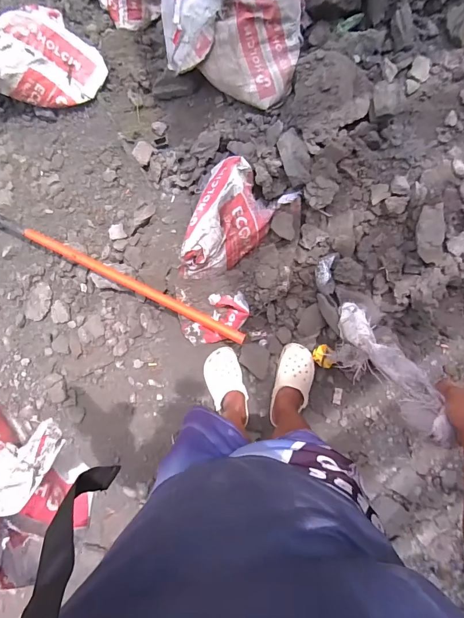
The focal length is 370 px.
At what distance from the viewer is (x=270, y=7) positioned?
3.762 ft

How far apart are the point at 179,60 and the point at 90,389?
123.6 centimetres

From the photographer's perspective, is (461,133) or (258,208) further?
(461,133)

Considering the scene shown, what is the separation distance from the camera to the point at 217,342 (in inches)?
50.06

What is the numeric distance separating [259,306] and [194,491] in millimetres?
934

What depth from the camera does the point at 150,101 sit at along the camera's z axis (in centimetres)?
144.1

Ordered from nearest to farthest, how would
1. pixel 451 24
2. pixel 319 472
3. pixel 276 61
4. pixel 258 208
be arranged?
pixel 319 472
pixel 258 208
pixel 276 61
pixel 451 24

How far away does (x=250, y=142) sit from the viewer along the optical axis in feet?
3.89

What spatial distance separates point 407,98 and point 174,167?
832 millimetres

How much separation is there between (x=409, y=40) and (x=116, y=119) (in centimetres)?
110.7

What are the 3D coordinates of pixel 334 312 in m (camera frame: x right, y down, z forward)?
(0.328, 0.011, 1.198)

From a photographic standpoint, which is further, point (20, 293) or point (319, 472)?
point (20, 293)

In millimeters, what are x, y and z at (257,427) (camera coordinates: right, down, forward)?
(94, 435, 1333)

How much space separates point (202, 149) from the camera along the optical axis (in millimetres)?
1267

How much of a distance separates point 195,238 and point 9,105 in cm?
116.2

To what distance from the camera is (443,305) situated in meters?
1.34

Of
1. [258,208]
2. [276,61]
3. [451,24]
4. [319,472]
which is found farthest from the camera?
[451,24]

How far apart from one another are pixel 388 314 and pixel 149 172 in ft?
3.33

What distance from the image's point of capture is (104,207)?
4.708 feet

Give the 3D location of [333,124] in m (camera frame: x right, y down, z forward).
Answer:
(0.321, -0.587, 1.199)

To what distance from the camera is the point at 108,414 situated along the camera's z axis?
1.40m

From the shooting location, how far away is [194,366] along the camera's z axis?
132.6 cm

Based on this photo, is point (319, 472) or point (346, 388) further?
point (346, 388)
